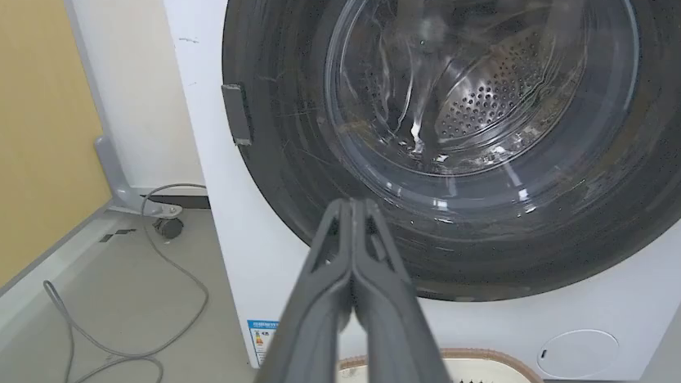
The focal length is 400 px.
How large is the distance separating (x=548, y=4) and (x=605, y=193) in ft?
0.670

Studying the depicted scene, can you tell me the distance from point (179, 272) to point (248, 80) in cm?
70.4

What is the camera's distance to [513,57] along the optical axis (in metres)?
0.416

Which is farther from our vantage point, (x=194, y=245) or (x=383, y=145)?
(x=194, y=245)

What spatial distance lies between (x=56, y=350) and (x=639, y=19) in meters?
1.042

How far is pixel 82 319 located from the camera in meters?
0.849

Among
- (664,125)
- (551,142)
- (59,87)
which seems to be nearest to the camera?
(664,125)

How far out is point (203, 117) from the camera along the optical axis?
0.447 m

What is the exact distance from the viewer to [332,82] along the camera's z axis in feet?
1.412

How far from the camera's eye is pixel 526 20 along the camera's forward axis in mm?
390

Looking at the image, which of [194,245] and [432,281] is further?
[194,245]

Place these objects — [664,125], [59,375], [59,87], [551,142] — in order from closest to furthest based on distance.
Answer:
[664,125] < [551,142] < [59,375] < [59,87]

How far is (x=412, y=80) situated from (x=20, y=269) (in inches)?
36.26

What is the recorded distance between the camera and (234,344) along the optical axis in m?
0.760

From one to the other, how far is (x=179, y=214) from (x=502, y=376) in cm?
91.8

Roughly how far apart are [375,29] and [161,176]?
0.931 metres

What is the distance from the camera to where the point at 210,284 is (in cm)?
91.2

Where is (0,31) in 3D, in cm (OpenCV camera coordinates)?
(-66.6, -31.3, 77.8)

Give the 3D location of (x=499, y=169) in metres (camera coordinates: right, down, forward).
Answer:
(0.193, -0.026, 0.475)

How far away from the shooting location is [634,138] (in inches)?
14.74

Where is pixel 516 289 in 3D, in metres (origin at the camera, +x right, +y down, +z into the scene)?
(0.207, 0.116, 0.460)

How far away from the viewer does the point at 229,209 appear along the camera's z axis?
1.661 feet

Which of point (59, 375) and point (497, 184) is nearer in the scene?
point (497, 184)
